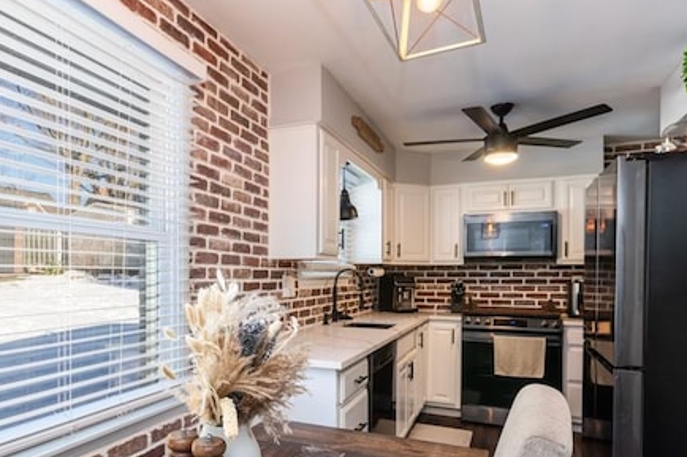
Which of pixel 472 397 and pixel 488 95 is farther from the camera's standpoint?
pixel 472 397

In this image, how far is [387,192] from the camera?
426 cm

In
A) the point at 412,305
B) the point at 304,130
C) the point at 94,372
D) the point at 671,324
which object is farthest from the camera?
the point at 412,305

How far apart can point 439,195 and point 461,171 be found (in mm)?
293

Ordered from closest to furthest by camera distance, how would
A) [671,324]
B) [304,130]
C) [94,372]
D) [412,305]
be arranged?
[94,372] < [671,324] < [304,130] < [412,305]

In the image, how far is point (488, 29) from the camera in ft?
7.92

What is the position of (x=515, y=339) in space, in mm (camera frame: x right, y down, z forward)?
(1389, 920, 3889)

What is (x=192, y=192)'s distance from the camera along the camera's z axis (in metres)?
2.04

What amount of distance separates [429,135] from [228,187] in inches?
90.2

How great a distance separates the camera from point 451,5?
7.24 feet

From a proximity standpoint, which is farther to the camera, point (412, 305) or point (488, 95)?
point (412, 305)

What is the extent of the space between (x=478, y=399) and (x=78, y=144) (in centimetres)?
365

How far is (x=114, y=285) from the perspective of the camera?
163 cm

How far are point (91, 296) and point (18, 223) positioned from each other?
1.16 feet

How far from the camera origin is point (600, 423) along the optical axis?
2440 millimetres

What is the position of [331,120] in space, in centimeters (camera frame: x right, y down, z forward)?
(-8, -63, 283)

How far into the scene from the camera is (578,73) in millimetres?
2971

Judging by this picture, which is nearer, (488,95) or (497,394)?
(488,95)

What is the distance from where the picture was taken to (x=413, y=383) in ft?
12.0

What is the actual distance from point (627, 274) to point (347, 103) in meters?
1.85

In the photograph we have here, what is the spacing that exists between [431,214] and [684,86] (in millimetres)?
2174

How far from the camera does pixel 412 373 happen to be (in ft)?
11.7

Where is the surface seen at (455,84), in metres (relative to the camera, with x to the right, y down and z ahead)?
(0.67, -0.88, 3.06)
